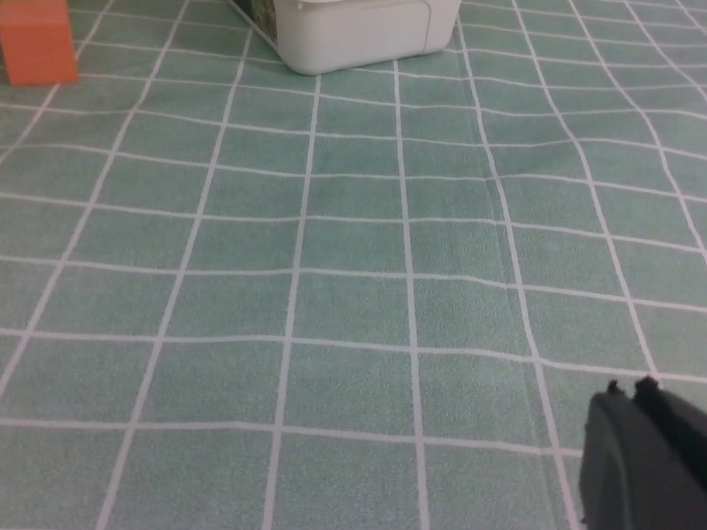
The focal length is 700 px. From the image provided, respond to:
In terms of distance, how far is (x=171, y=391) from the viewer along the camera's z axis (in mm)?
254

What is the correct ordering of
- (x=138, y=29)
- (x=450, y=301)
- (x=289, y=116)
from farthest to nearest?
(x=138, y=29) > (x=289, y=116) > (x=450, y=301)

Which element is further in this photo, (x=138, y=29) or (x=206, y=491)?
(x=138, y=29)

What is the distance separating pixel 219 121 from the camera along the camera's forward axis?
1.284 feet

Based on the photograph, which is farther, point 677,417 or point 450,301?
point 450,301

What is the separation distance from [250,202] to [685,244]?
212 mm

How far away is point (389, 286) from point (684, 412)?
206mm

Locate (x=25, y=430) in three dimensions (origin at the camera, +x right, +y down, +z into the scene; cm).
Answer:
(-11.1, 5.6, 23.8)

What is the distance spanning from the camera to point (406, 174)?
0.368 meters

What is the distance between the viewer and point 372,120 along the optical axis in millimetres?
407

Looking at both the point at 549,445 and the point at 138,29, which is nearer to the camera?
the point at 549,445

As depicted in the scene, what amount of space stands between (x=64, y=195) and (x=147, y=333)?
9.9cm

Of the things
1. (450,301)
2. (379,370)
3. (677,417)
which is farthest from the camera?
(450,301)

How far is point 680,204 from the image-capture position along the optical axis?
367mm

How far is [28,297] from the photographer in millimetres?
282

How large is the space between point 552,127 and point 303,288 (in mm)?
205

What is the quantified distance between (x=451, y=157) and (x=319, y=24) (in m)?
0.113

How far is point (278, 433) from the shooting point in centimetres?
24.4

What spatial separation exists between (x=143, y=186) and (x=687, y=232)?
0.267 meters

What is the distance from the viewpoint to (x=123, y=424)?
24.2cm

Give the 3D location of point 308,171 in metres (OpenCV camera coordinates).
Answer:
(-0.023, -0.049, 0.363)

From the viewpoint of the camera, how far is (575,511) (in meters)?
0.231

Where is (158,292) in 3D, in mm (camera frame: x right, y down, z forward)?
(-80, 11, 290)
